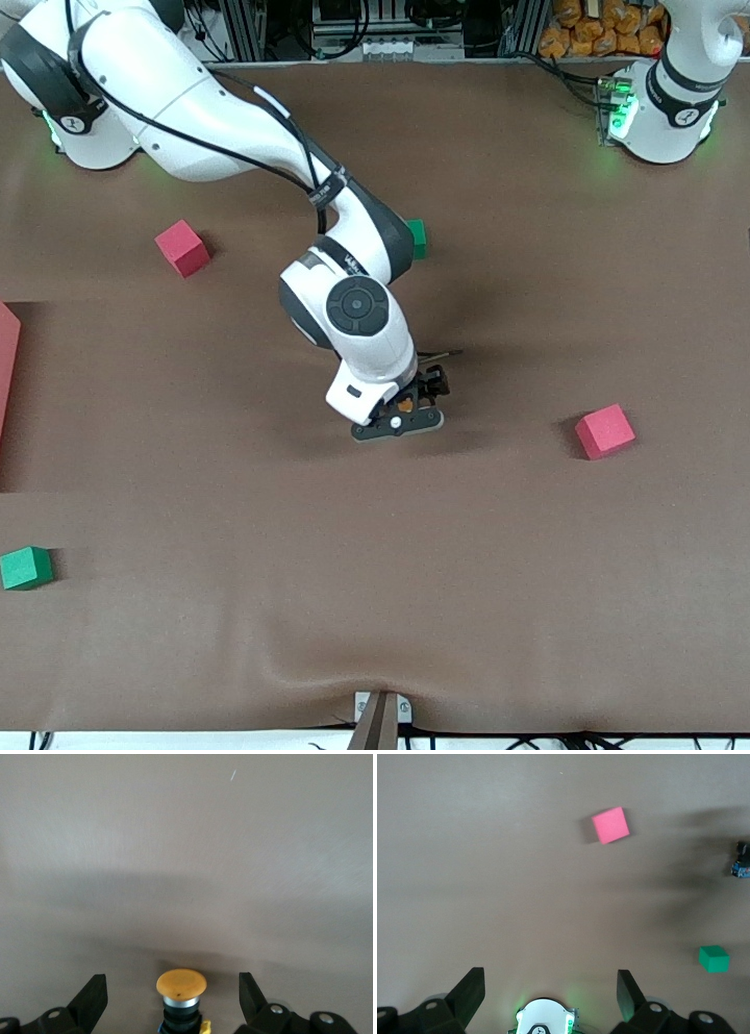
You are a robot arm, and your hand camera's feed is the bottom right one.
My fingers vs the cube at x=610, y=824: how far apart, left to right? 103mm right or so.
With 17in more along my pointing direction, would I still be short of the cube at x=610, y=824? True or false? false
